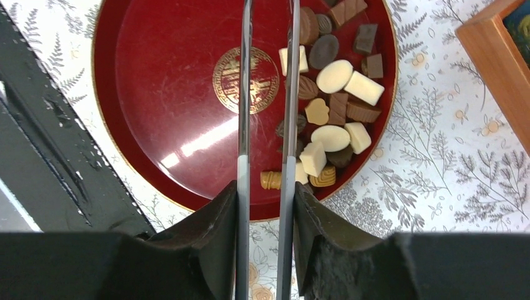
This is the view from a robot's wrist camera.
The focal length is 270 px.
Q: How far forward is the chocolate at [324, 50], measured from the fingertips along where the gripper points in cm? No need to be exact.
A: 17 centimeters.
Q: How far ahead along the tool axis is the red plate at [168, 40] from the TCP in cm? No need to be exact.
A: 19 centimeters.
Q: My fingers vs the chocolate at [324, 50]: how far apart, left to right in cm? No need to be exact.
A: Right by 6 centimeters.
Q: Which way should the end effector shift to line up with the red plate at [168, 40], left or right?
A: Left.
